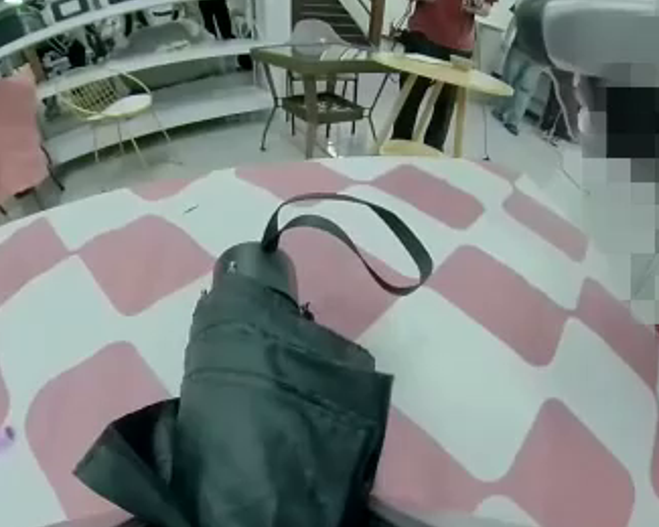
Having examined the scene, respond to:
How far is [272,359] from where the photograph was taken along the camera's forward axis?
0.296 feet

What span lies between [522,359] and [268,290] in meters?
0.144

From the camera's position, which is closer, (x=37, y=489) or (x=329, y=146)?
(x=37, y=489)

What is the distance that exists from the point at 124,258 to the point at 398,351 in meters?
0.173

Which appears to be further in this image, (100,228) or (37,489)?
(100,228)

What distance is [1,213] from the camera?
149.5cm

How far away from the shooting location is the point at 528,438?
12.5 centimetres

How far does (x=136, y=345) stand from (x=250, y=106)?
2.554 m

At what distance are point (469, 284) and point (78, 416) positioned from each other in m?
0.228

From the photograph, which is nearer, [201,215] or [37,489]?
[37,489]

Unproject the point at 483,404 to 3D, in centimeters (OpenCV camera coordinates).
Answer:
(7.7, 6.3, 13.5)

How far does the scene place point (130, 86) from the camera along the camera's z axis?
2.234 m

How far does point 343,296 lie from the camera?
0.168 m

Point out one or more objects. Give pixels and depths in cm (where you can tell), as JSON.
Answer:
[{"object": "table", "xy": [76, 276], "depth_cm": 15.6}, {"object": "folded umbrella", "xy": [274, 384]}]

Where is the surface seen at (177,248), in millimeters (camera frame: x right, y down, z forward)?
(-95, -13, 182)

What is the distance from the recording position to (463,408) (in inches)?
5.16

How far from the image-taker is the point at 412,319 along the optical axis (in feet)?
0.539

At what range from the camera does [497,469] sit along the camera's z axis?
0.112 meters
